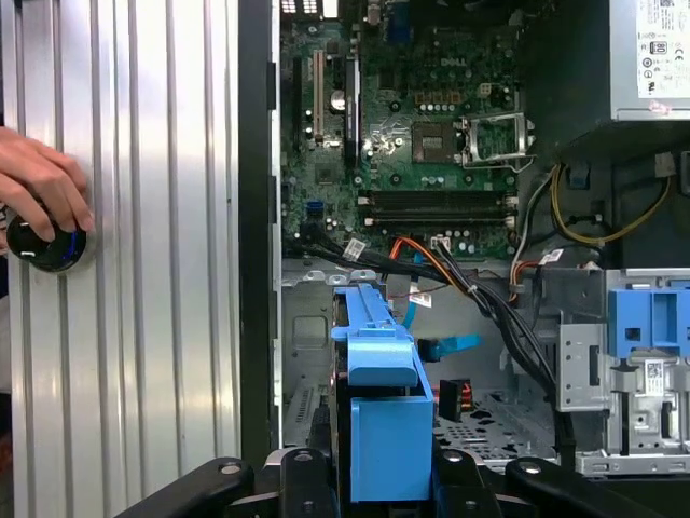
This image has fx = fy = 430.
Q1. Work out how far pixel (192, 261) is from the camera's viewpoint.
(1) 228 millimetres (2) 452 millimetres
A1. 2

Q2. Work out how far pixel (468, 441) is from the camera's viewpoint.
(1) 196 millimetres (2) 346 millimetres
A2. 2

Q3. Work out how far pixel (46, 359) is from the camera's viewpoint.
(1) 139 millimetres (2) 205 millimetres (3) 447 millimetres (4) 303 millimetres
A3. 3

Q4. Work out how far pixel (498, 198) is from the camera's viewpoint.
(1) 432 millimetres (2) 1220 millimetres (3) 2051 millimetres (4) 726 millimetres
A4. 1

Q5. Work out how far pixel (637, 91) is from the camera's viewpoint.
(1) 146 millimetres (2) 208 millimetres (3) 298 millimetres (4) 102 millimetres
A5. 3

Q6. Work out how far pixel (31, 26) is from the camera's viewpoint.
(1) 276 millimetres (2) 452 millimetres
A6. 2

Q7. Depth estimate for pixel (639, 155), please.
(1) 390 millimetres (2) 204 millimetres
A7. 1

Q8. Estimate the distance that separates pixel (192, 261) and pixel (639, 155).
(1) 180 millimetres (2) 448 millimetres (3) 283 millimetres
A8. 2

